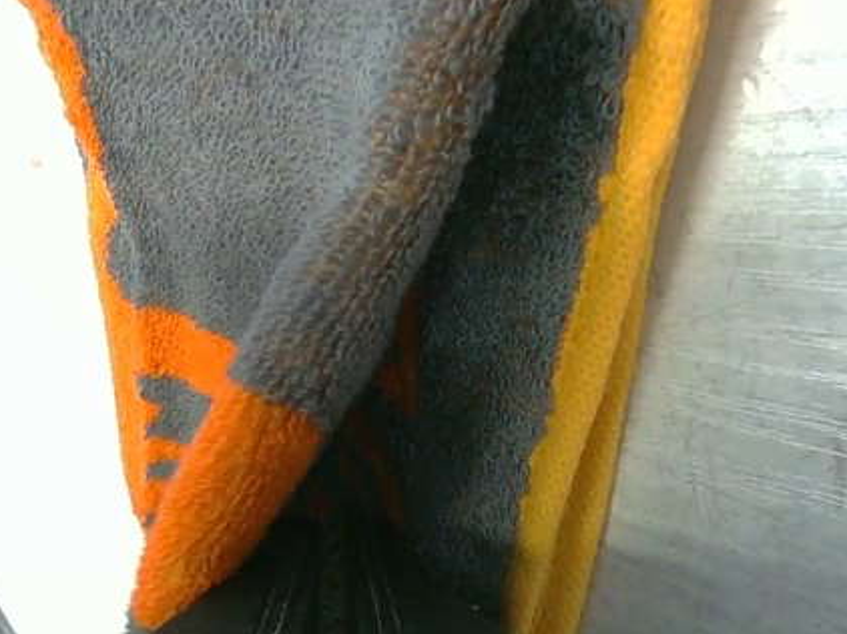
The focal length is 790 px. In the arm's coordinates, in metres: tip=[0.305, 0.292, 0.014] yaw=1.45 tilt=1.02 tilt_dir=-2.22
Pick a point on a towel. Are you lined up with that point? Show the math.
Towel: pixel (376, 165)
Where the gripper would land if lowered straight down: (361, 508)
Gap right in the image ≈ 0.032 m
Gap up in the image ≈ 0.068 m
Image right, in the arm's axes = (cos(yaw), sin(yaw)) = (cos(1.45), sin(1.45)) = (0.121, 0.993)
Image up, in the arm's axes = (-sin(yaw), cos(yaw)) = (-0.993, 0.121)
Move = gap right * image right + gap up * image up = 0.032 * (0.121, 0.993) + 0.068 * (-0.993, 0.121) = (-0.064, 0.040) m
New position = tip + move = (0.305, 0.292) + (-0.064, 0.040) = (0.241, 0.332) m
Distance to move = sqrt((-0.064)^2 + 0.040^2) = 0.075 m
Lined up (within 0.02 m)? 0.075 >= 0.02, so no
